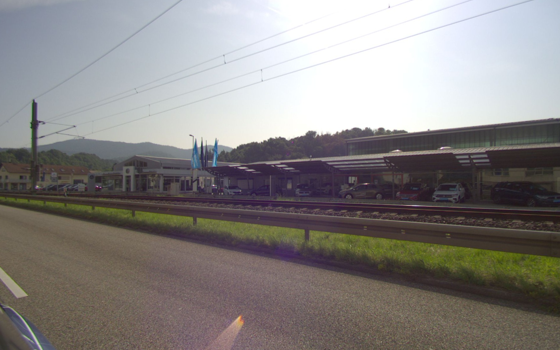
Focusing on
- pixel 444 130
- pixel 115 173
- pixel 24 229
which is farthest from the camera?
pixel 115 173

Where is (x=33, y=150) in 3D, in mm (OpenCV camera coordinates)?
(-24057, -2325, 29767)

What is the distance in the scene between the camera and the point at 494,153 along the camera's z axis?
2138 cm

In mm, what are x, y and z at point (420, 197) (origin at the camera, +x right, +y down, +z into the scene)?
(10878, 1671, 24079)

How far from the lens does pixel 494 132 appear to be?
1392 inches

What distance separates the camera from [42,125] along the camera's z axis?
28618 millimetres

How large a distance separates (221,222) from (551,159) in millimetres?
23588

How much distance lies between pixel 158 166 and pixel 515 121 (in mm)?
52181

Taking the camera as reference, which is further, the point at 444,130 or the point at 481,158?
the point at 444,130

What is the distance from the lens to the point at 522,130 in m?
33.9

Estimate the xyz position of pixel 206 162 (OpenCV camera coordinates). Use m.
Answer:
(-10.81, -1.85, 45.19)

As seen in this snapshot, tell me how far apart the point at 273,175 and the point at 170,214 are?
2961 centimetres

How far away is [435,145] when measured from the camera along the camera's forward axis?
39322mm

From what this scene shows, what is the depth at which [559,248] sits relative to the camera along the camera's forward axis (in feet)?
12.6

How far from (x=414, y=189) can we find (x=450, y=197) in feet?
9.88

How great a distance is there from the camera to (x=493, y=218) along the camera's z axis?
8408 mm

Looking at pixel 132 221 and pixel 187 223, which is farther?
pixel 132 221

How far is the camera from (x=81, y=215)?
43.5ft

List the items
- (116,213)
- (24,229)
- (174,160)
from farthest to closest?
(174,160)
(116,213)
(24,229)

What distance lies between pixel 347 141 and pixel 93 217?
39.0 metres

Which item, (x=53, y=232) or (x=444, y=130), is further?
(x=444, y=130)

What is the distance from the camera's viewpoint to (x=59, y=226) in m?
10.8

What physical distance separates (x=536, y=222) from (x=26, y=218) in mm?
18982
